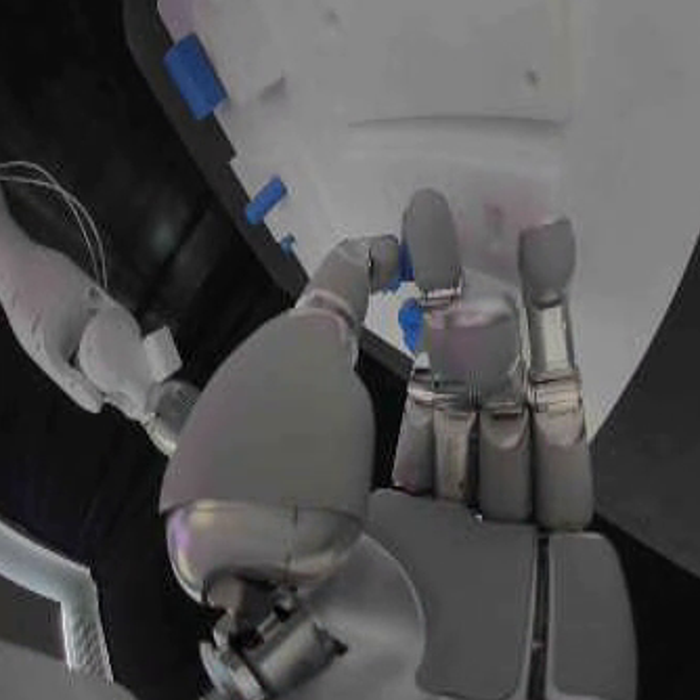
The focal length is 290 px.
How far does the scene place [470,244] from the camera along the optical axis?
12.3cm

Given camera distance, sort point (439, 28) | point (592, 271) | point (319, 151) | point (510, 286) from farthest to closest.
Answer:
point (319, 151) → point (510, 286) → point (592, 271) → point (439, 28)

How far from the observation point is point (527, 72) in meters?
0.058

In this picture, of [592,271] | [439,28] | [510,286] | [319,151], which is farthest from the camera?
[319,151]

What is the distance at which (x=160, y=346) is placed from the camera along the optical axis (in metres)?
0.298

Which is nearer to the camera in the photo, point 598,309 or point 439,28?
point 439,28

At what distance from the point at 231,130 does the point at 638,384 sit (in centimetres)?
36.4

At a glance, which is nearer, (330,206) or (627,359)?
(627,359)

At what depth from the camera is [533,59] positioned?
0.054m

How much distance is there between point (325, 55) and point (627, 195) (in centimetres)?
13.3

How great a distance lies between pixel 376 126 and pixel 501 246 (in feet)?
0.245

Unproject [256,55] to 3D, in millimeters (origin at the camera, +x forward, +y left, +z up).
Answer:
(125, 57, 131)

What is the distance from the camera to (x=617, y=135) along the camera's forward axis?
0.172 ft

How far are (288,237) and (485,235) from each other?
8.53 inches

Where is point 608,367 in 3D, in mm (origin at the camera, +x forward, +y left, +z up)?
(110, -132, -9)

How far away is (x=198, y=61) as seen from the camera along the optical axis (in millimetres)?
173

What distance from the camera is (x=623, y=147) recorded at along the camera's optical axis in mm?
53

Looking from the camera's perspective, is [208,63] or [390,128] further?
[208,63]

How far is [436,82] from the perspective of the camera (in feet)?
0.266

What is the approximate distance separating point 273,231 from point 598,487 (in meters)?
0.418

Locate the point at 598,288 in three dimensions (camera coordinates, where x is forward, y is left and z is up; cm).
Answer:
(9.1, -10.3, 2.0)

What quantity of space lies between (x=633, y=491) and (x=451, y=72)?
0.283 metres

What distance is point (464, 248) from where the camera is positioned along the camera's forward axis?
0.418 feet
